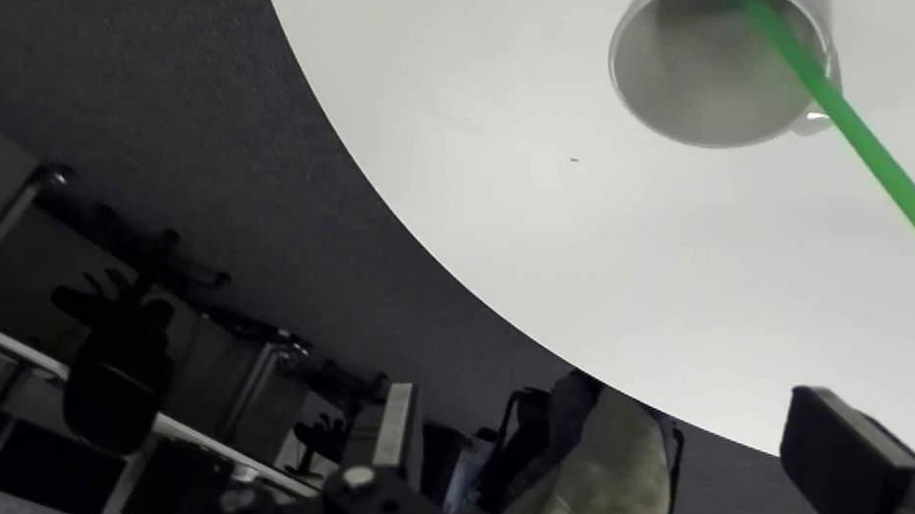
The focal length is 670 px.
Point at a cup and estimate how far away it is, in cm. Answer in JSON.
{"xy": [705, 81], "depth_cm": 32.0}
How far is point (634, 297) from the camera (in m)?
0.666
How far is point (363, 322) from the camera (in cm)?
343.4
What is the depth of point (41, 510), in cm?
340.6
